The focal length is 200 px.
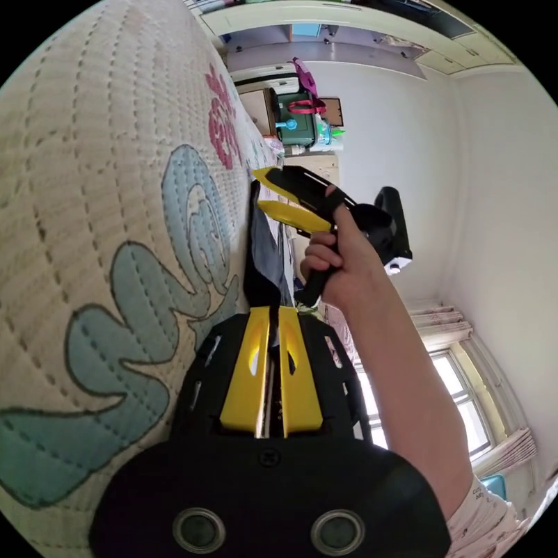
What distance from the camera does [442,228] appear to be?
9.451ft

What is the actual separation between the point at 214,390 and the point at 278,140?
86.86 inches

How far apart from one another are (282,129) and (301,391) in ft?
8.516

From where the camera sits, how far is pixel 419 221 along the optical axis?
282.6cm

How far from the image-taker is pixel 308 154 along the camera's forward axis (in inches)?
93.11

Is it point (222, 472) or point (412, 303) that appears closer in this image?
point (222, 472)

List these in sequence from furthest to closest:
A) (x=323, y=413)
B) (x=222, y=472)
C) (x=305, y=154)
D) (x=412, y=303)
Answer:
(x=412, y=303) > (x=305, y=154) > (x=323, y=413) > (x=222, y=472)

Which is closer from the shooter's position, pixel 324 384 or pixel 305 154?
pixel 324 384

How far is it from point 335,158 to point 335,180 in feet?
1.081

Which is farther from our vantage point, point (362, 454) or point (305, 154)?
point (305, 154)

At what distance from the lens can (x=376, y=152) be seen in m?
2.433

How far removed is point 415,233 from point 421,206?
0.475m

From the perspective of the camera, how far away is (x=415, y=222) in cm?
283.3

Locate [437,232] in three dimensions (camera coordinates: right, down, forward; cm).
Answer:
(293.0, -94.8, 290.7)

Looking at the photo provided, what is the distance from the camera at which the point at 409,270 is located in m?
3.187

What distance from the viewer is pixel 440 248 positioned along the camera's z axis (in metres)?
3.026

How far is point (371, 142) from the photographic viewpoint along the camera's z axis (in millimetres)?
2382

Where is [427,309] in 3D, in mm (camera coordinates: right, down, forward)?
(2835, 501, 3078)

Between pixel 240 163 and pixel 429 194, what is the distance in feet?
12.412

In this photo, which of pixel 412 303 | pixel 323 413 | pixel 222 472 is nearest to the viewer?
pixel 222 472

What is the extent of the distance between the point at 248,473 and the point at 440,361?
4140 millimetres

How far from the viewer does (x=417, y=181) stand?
8.478 feet

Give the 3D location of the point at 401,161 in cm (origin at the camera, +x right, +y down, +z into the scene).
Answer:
(191.2, -192.0, 247.1)
